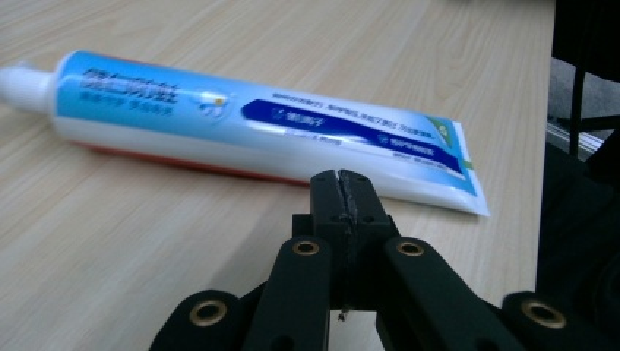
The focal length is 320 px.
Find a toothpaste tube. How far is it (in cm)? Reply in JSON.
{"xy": [242, 125], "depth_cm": 12.4}
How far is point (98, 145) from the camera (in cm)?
12.3
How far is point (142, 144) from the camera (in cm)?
12.2
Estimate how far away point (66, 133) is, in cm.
11.8
